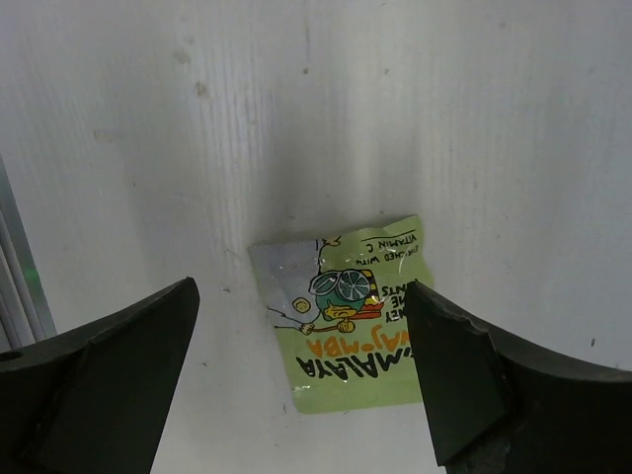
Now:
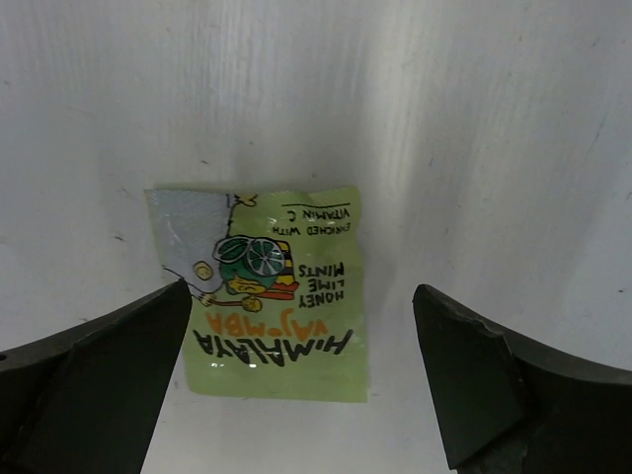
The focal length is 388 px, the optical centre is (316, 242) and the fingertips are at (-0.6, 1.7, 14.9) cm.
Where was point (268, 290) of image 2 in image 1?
[358, 312]
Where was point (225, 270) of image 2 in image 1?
[321, 301]
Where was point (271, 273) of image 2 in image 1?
[359, 297]
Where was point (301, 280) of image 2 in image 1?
[385, 299]
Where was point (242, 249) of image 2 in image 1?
[333, 282]
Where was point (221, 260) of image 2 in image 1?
[316, 293]
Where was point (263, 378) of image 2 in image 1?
[359, 390]
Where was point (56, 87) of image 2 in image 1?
[168, 180]
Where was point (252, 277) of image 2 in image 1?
[344, 304]
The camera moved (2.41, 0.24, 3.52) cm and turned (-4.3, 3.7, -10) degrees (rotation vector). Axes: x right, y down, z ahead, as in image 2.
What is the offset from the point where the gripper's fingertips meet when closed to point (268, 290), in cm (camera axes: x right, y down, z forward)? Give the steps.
In image 1: (358, 312)
Lens distortion: small
With the camera's turn undone = (358, 312) rotated by (4.3, -3.7, 10) degrees = (323, 286)
Disparity in x = 323 - 268 = 55 px
Pixels from centre = 323 - 316 = 7 px
Depth = (focal length · move right - pixels from centre · move ahead) / disparity = (388 · 2.41 - 7 · 3.52) / 55 = (935.08 - 24.64) / 55 = 910.44 / 55 = 16.6 cm
Right of the camera = (x - centre x) · depth / focal length = (268 - 316) · 16.6 / 388 = -2.1 cm
Down from the camera = (y - centre y) · depth / focal length = (290 - 242) · 16.6 / 388 = 2.1 cm
From the fingertips = (right, down, depth) - fingertips = (-2.1, 2.1, 16.6) - (-0.6, 1.7, 14.9) = (-1.5, 0.4, 1.7) cm
If I closed now, would that point be between the fingertips? maybe
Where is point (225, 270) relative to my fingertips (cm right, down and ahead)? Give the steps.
In image 1: (321, 301)
Lens distortion: small
With the camera's turn undone = (321, 301) rotated by (4.3, -3.7, 10) degrees = (288, 270)
Disparity in x = 288 - 225 = 63 px
Pixels from centre = 288 - 316 = -28 px
Depth = (focal length · move right - pixels from centre · move ahead) / disparity = (388 · 2.41 - (-28) · 3.52) / 63 = (935.08 - (-98.56)) / 63 = 1033.64 / 63 = 16.4 cm
Right of the camera = (x - centre x) · depth / focal length = (225 - 316) · 16.4 / 388 = -3.8 cm
Down from the camera = (y - centre y) · depth / focal length = (270 - 242) · 16.4 / 388 = 1.2 cm
From the fingertips = (right, down, depth) - fingertips = (-3.8, 1.2, 16.4) - (-0.6, 1.7, 14.9) = (-3.2, -0.5, 1.5) cm
If I closed now, would that point be between the fingertips? maybe
